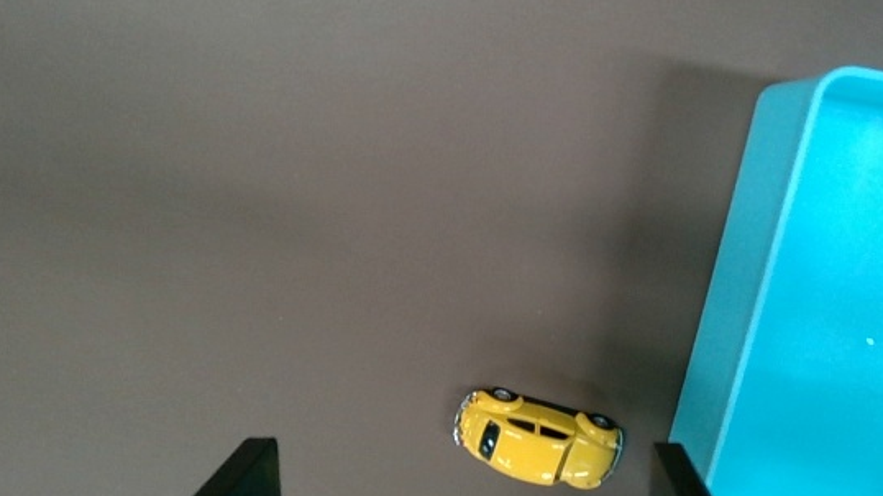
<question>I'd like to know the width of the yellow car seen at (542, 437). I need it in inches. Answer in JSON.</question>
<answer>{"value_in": 2.0}</answer>
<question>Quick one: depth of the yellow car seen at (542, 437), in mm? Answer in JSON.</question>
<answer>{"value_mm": 401}</answer>
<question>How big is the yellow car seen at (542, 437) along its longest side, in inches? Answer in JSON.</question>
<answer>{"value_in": 4.3}</answer>
